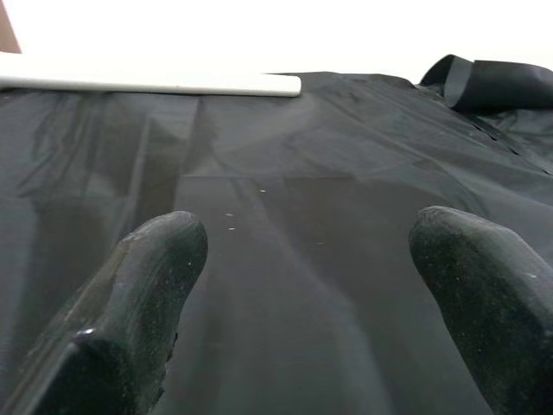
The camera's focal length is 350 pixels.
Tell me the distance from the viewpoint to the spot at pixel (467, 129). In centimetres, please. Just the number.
42.8
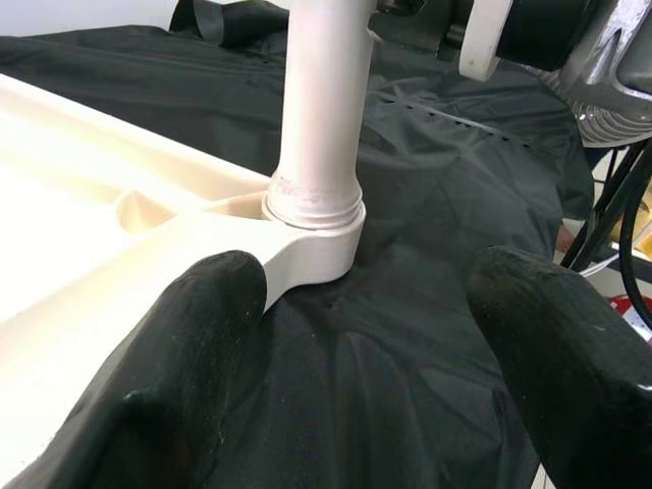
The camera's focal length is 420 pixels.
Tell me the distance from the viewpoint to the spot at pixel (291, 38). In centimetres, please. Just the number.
18.0
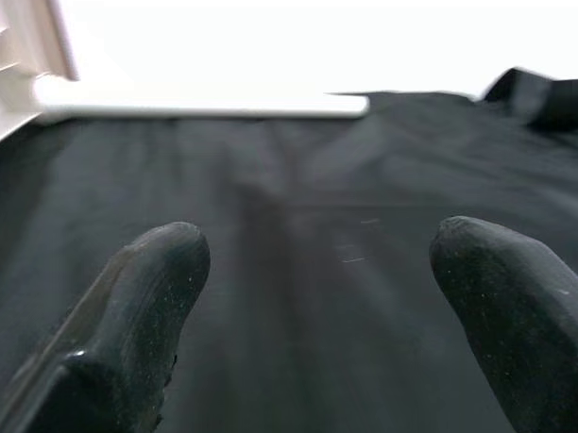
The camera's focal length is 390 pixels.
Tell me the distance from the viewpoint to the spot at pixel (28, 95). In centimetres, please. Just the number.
35.7
